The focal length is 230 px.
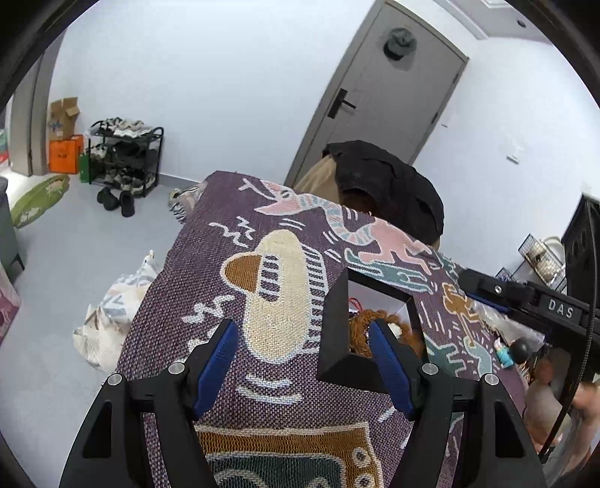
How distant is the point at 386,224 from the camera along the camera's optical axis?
0.521 meters

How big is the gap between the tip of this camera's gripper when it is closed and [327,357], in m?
0.099

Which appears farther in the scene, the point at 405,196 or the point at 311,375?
the point at 405,196

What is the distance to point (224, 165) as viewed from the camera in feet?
5.168

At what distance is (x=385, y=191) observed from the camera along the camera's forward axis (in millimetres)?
672

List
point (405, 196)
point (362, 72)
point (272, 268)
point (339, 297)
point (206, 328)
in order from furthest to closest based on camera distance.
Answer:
1. point (362, 72)
2. point (405, 196)
3. point (272, 268)
4. point (339, 297)
5. point (206, 328)

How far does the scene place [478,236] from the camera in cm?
98.5

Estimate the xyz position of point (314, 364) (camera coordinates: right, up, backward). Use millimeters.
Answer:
(12, -106, -221)

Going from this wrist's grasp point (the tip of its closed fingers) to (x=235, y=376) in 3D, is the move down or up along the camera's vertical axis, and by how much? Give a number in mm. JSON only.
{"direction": "down", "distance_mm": 67}

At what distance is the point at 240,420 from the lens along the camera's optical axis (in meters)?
0.150

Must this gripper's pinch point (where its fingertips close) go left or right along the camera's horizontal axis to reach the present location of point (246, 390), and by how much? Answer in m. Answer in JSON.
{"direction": "left", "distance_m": 0.048}

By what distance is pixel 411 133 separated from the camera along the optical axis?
4.844ft

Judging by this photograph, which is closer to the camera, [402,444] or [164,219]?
[402,444]

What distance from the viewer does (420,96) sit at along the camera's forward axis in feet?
4.113

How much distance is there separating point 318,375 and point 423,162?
1.840 m

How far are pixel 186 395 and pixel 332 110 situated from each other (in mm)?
1713

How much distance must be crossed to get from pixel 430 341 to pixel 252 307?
0.936ft

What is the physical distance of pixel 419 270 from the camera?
1.596 ft

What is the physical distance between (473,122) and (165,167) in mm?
2306

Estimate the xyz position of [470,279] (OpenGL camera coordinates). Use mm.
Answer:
(136, -15, -150)

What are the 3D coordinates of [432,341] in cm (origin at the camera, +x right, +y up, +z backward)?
(21.4, -13.2, -31.9)

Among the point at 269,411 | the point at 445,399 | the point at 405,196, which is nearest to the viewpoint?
the point at 445,399

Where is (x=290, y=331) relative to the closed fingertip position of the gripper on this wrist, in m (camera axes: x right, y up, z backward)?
(-0.012, -0.041, -0.110)

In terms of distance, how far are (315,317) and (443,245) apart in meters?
1.291

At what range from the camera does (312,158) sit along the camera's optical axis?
5.268 feet

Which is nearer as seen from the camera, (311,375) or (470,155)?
(311,375)

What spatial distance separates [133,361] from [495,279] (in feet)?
0.960
